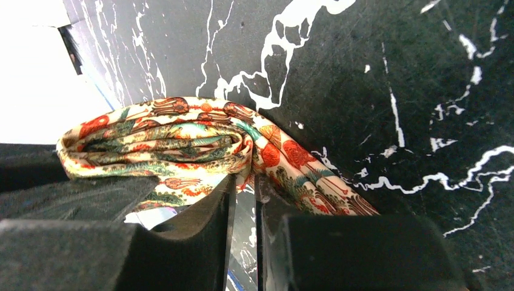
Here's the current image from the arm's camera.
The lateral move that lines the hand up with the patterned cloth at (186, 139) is 28mm to the left.
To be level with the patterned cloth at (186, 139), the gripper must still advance 6mm.
